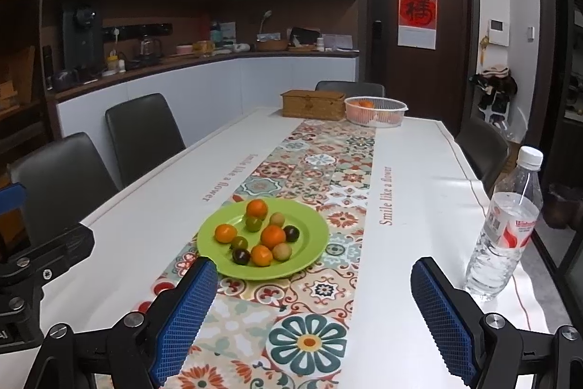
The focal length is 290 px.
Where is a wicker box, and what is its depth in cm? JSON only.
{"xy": [300, 104], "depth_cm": 121.7}
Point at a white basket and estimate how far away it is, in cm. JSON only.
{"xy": [387, 112], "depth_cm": 108.2}
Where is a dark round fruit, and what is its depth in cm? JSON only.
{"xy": [292, 233], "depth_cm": 48.0}
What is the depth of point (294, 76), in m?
2.13
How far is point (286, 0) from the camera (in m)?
2.13
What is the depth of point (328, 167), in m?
0.77
